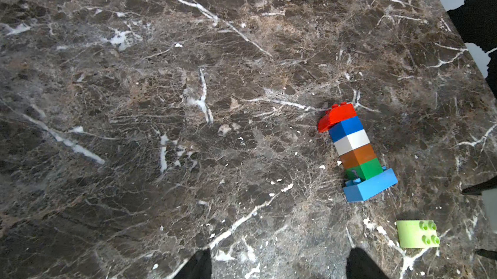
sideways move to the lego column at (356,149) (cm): right 10.5
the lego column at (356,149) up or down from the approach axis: down
